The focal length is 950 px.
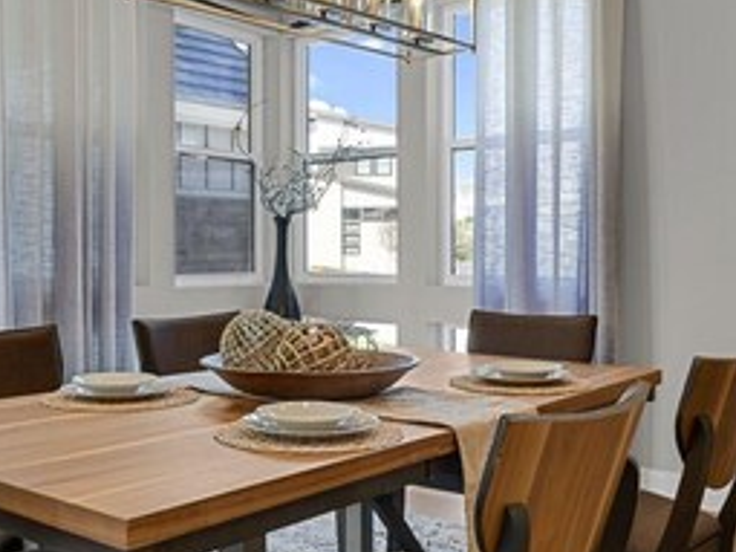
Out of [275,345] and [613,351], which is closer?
[275,345]

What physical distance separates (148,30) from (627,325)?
8.75ft

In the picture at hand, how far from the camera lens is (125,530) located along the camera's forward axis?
1226mm

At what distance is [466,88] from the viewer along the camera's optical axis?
188 inches

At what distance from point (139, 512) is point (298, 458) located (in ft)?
1.23

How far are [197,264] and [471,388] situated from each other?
9.96 ft

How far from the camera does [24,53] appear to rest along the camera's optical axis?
12.7 feet

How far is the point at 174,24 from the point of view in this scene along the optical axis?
486cm

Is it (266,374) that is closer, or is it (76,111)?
(266,374)

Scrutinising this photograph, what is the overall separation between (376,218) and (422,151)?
50cm

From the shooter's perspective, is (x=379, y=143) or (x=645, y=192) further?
(x=379, y=143)

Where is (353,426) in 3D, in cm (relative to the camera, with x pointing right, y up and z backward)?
(-3, -27, -173)

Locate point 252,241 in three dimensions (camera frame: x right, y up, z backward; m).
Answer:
(-0.67, 0.20, -5.42)

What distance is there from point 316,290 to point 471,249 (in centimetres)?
102

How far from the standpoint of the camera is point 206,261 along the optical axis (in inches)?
203

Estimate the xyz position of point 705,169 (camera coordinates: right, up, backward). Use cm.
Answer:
(135, 43, -392)

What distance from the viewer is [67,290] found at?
4012 mm

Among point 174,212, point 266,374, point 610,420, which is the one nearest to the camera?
point 610,420

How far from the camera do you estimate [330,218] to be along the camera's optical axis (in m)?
5.34

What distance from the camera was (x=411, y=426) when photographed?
184cm

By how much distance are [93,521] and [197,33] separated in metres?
4.16

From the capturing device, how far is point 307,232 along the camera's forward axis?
17.8ft

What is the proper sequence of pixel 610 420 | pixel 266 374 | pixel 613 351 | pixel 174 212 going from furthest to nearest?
pixel 174 212 → pixel 613 351 → pixel 266 374 → pixel 610 420
